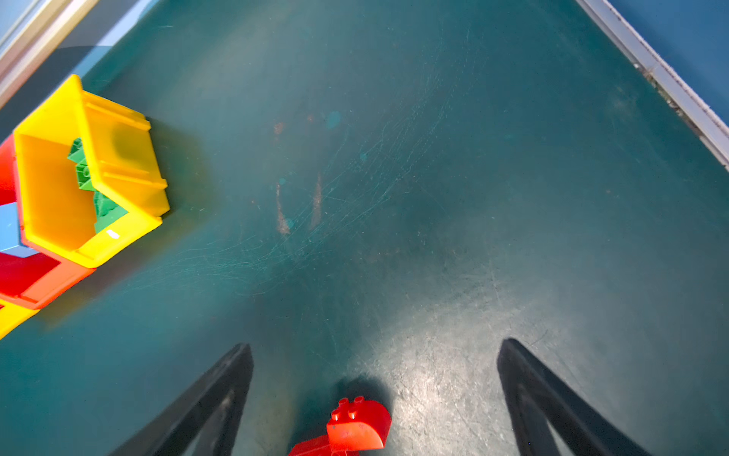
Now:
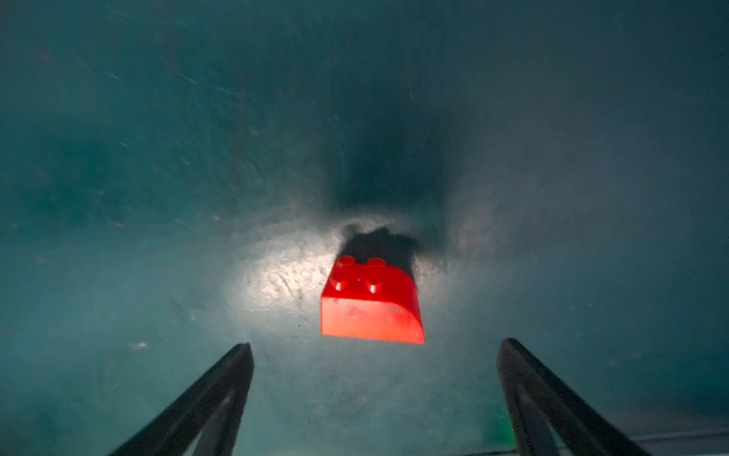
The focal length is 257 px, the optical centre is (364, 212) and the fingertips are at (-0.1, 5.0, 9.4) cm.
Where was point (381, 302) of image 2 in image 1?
[356, 423]
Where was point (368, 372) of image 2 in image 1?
out of view
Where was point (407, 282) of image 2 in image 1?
[380, 409]
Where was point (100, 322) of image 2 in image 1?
out of view
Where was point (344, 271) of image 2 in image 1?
[341, 407]
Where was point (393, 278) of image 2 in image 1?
[367, 407]
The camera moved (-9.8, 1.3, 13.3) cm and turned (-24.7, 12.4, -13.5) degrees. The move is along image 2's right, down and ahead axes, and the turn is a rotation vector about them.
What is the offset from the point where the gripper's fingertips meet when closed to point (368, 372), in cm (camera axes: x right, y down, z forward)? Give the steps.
In image 1: out of view, so can't triangulate
Depth ≈ 16.1 cm
Right of the camera ≈ 0.3 cm
Down from the camera ≈ 9.4 cm
From the fingertips = (right, down, depth) − fingertips = (0.3, 9.4, 16.1) − (-0.1, 5.0, 9.4) = (0.4, 4.4, 6.7) cm
Would closing now pinch that exact spot? no
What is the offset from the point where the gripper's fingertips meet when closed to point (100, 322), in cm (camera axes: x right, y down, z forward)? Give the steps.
In image 1: out of view, so can't triangulate
Depth ≈ 16.5 cm
Right of the camera ≈ -17.1 cm
Down from the camera ≈ 6.6 cm
From the fingertips = (right, down, depth) − fingertips = (-17.1, 6.6, 16.5) − (-0.1, 5.0, 9.4) = (-17.0, 1.6, 7.1) cm
Would closing now pinch that exact spot? no
